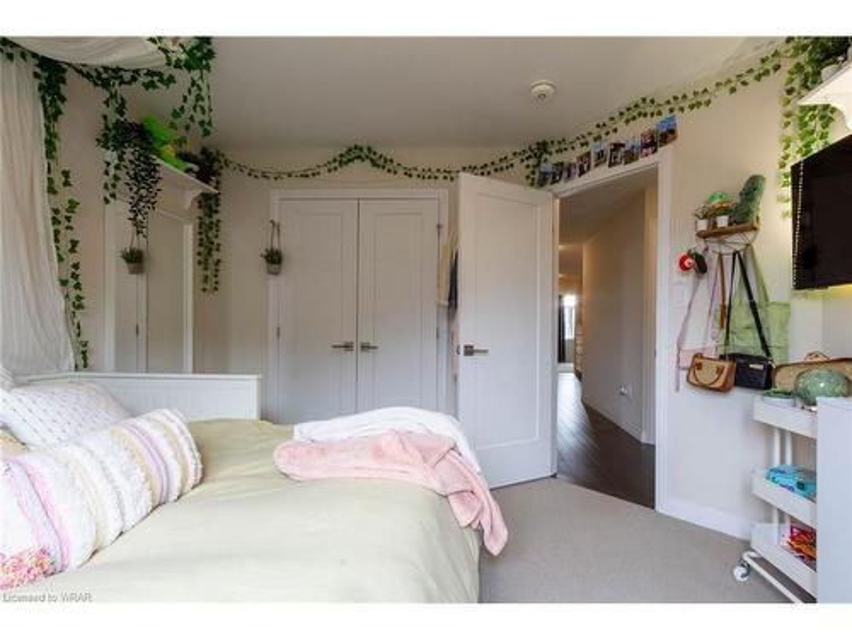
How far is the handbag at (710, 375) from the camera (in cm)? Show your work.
Endpoints: (687, 369), (734, 378)
Actual size ≈ 23.4 cm
Size in pixels = √((734 − 687)² + (378 − 369)²) = 48 px
Focal length ≈ 410 px
Distance from the camera = focal length × actual size / size in pixels = 410 × 23.4 / 48 = 199.9 cm
